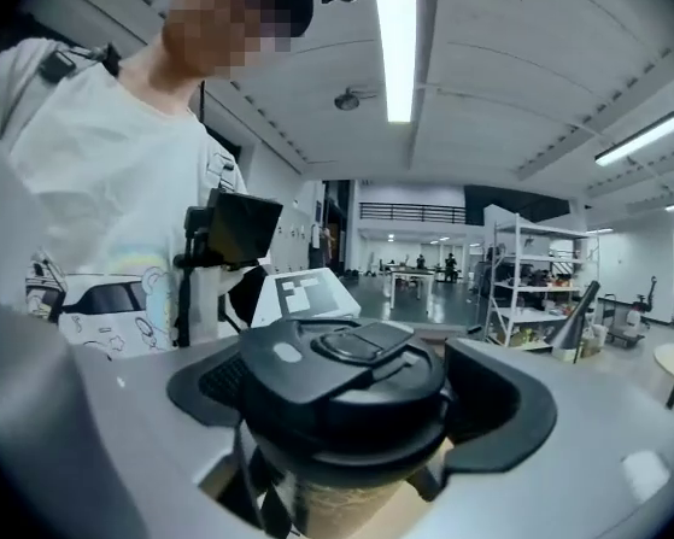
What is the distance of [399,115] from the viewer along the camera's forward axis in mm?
1097

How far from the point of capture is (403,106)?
99.5 cm

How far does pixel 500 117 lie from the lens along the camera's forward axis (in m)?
1.038

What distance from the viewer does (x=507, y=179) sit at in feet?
6.398

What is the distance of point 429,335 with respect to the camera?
2.465m

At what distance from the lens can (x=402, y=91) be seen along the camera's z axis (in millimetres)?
848

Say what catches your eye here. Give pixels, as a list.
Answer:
- lid (343,370)
